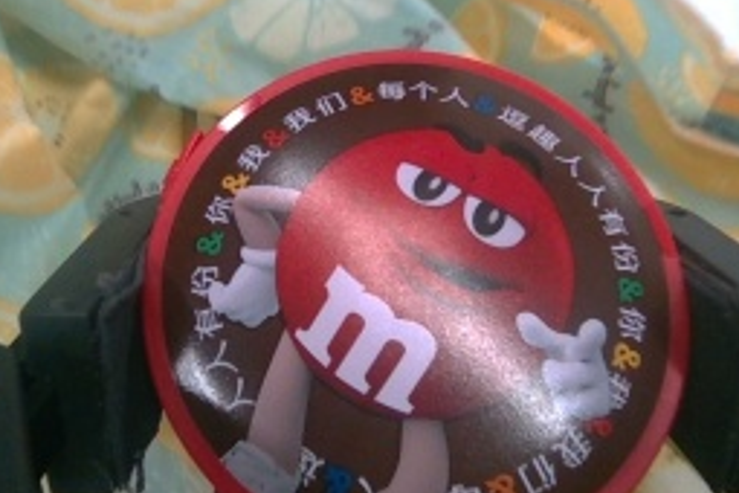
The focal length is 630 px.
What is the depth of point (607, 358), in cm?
7.2
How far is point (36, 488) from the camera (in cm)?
5.0
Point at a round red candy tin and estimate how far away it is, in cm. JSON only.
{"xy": [415, 317], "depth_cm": 7.2}
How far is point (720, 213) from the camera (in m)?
0.15
